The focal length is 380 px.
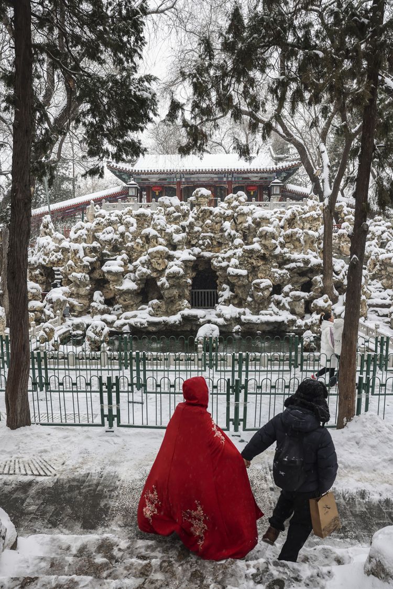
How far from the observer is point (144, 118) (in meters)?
6.87

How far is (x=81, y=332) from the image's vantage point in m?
15.3

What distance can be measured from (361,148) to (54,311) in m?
12.6

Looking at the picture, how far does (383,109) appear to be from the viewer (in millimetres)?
6129

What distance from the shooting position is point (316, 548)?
3250 mm

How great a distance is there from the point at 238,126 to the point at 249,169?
400 centimetres

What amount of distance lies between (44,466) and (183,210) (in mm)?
12898

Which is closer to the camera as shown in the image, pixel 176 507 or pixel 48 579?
pixel 48 579

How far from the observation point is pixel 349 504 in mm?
4238

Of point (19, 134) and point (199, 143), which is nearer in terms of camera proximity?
point (19, 134)

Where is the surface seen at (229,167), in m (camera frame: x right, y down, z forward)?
(1.77, -6.85, 20.64)

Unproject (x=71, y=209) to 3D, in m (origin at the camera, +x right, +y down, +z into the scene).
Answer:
(-8.19, -5.58, 25.08)

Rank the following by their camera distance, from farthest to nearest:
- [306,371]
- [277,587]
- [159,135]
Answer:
1. [159,135]
2. [306,371]
3. [277,587]

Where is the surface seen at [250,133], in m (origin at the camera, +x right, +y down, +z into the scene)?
(0.93, -2.77, 6.59)

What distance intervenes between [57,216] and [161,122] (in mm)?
19592

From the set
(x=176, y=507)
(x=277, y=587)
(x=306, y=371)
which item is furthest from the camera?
(x=306, y=371)

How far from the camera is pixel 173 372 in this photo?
890 cm

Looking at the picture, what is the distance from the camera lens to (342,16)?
18.3ft

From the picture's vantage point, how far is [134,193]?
71.1ft

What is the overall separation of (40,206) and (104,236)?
1616 centimetres

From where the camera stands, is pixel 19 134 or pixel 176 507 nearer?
pixel 176 507

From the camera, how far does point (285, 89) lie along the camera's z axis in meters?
6.01

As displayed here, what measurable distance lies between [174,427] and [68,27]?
7.63m
